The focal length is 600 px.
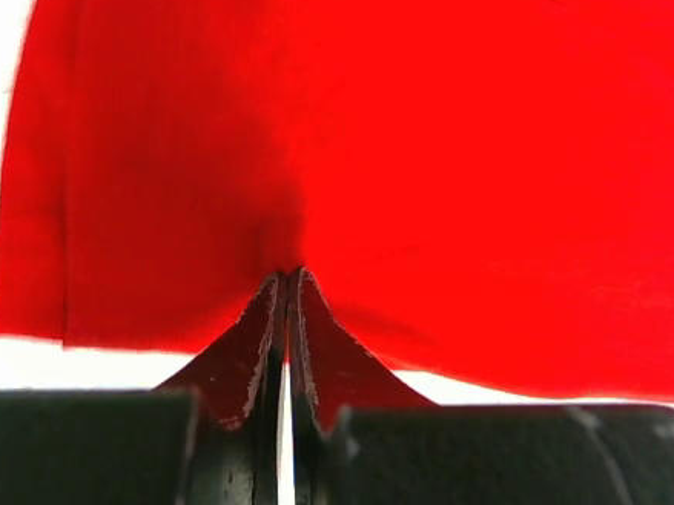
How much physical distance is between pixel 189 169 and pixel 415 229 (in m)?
0.063

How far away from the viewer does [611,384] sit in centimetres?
22.6

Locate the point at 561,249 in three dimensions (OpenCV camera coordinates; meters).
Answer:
(0.066, -0.001, 0.184)

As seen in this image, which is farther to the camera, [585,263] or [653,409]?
[585,263]

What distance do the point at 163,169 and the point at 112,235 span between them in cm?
1.9

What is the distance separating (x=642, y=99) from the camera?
16.3 cm

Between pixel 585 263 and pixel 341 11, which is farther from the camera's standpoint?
pixel 585 263

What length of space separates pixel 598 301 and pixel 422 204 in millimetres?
81

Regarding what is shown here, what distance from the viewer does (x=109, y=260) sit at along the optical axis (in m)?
0.136

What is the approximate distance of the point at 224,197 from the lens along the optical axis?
5.48 inches

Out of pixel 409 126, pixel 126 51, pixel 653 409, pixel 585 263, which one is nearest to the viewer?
pixel 653 409

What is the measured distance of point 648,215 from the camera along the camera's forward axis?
18.7cm

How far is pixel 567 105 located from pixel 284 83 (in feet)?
0.248

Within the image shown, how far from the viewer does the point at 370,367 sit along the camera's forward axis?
0.090 m

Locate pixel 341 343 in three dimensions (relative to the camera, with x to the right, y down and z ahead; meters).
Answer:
(0.001, 0.014, 0.098)

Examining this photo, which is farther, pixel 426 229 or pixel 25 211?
pixel 426 229

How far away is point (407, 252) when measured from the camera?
0.166 m

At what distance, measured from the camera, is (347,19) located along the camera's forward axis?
12.8cm

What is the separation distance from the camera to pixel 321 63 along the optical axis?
0.131 m

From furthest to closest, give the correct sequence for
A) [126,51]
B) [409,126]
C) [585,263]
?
[585,263] > [409,126] > [126,51]

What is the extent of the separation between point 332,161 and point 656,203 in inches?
4.14

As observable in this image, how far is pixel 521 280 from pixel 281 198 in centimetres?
8.4

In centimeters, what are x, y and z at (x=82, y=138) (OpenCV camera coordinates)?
(-5.4, -2.4, 12.2)
